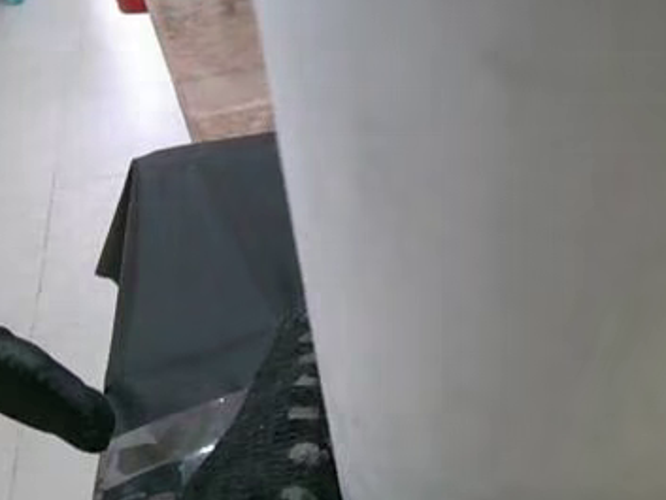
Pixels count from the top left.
Q: From where this photo was taken, how far away is the spot at pixel (606, 246)?
A: I'd say 1.8 inches.
Q: From where this photo was taken, how far away is the spot at pixel (153, 399)?
A: The spot at pixel (153, 399) sits about 12.6 inches away.
Q: Could you check if the spot at pixel (268, 287) is closer to the camera than 20 inches?
A: Yes
Q: How far would I have to move to get from the spot at pixel (268, 287) to the spot at pixel (606, 246) in a straight line?
A: It comes to 12.7 inches.
